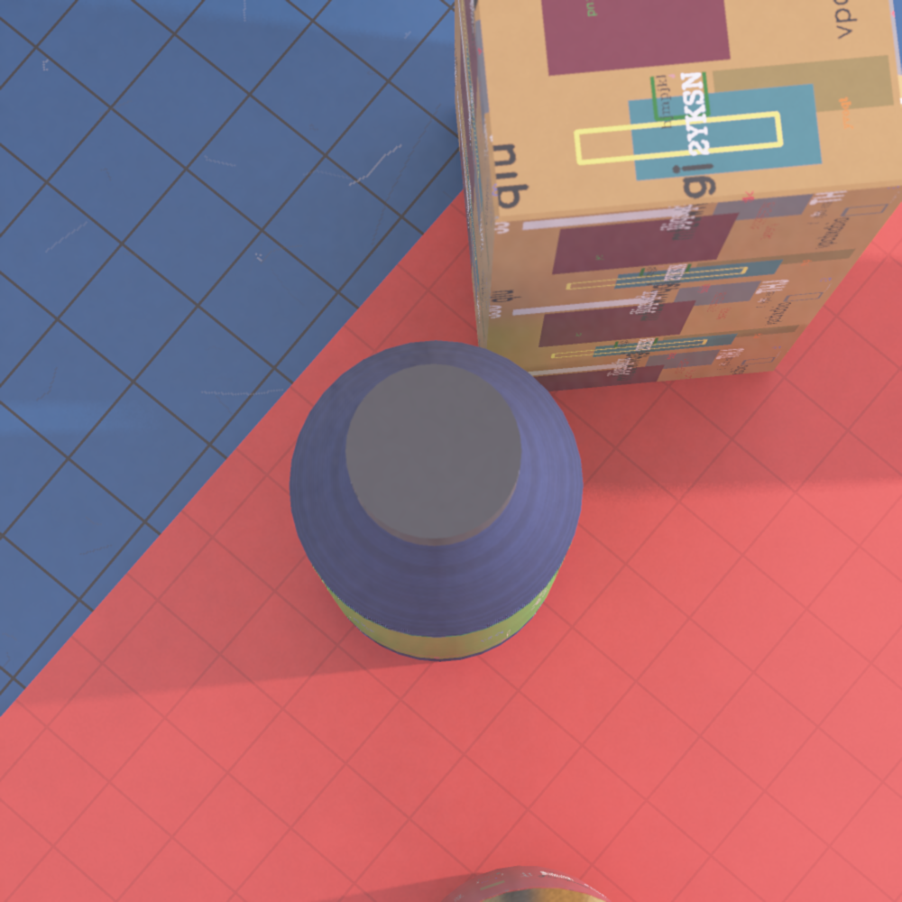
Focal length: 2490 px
The bottle at (437, 497) and the spot at pixel (345, 363) are 16.8 centimeters apart.
Taking depth into account, the spot at pixel (466, 608) and the spot at pixel (465, 579) are 1.1 centimeters apart.
Measured point to point, the spot at pixel (593, 14) and the spot at pixel (782, 101) are 3.4 centimeters apart.
The nearer to the camera, of the spot at pixel (376, 639) and the bottle at (437, 497), is the bottle at (437, 497).
In the real scene, the spot at pixel (439, 574) and the spot at pixel (376, 639) are separated by 10.2 centimeters, point to point.
The camera sees the spot at pixel (345, 363) at a depth of 58.8 centimeters.
